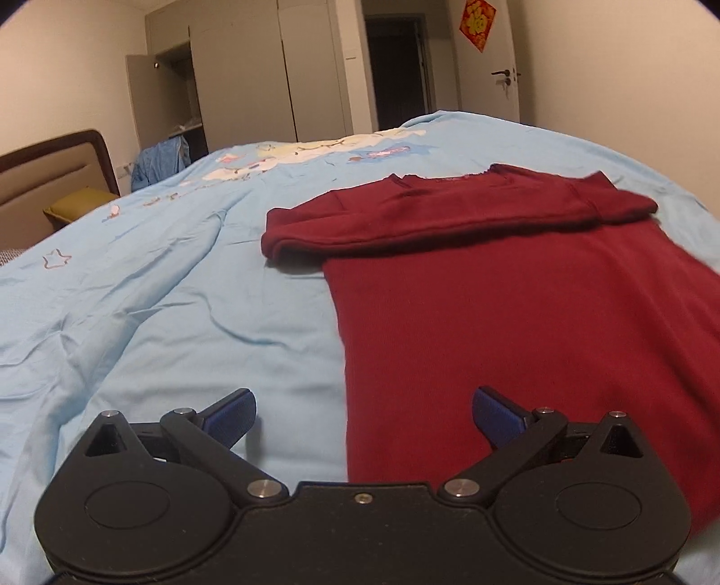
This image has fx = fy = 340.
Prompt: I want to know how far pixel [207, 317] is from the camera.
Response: Approx. 235mm

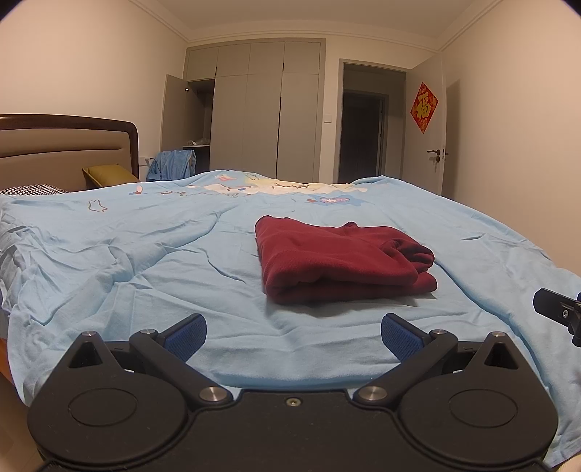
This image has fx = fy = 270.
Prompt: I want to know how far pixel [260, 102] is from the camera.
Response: Approx. 2806mm

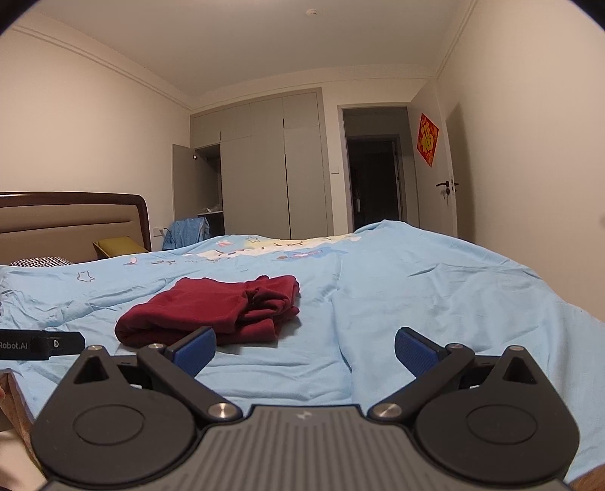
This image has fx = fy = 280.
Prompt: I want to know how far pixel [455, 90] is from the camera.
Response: Approx. 2229mm

